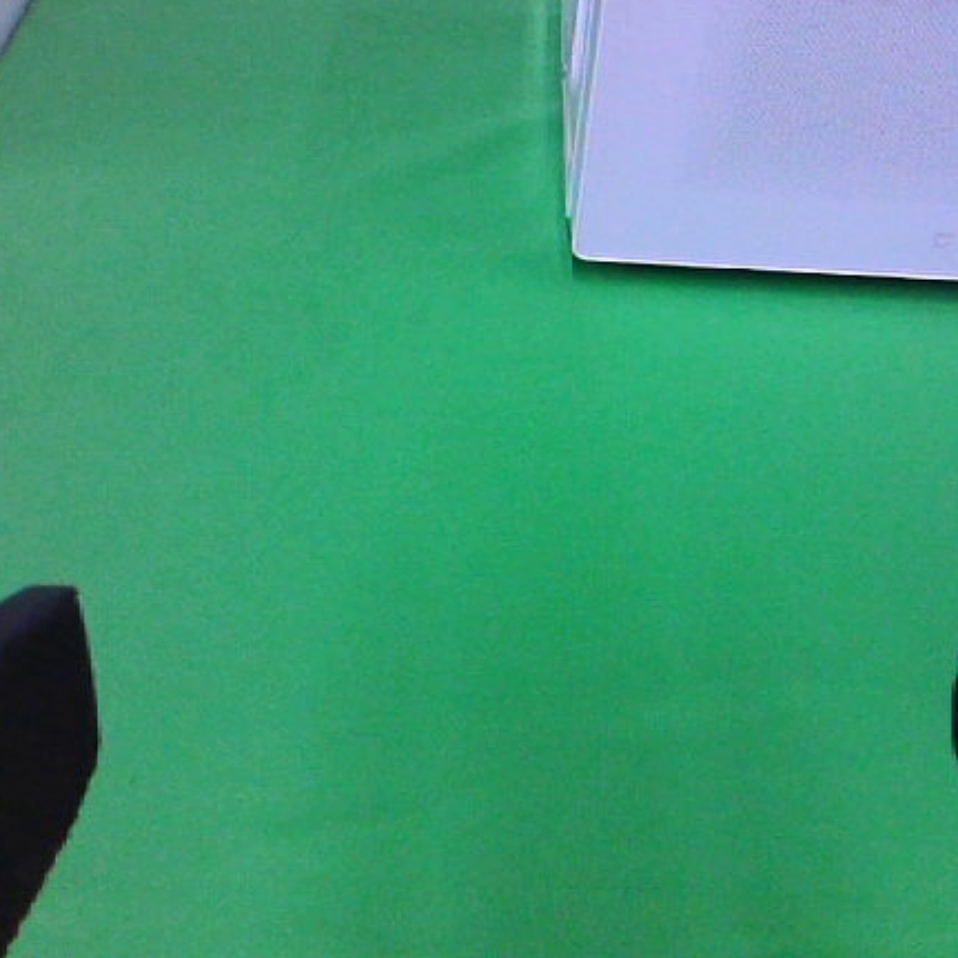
<question>The gripper tips — how far from the green cloth at (524,584)? I need it in inches.</question>
<answer>11.8 inches</answer>
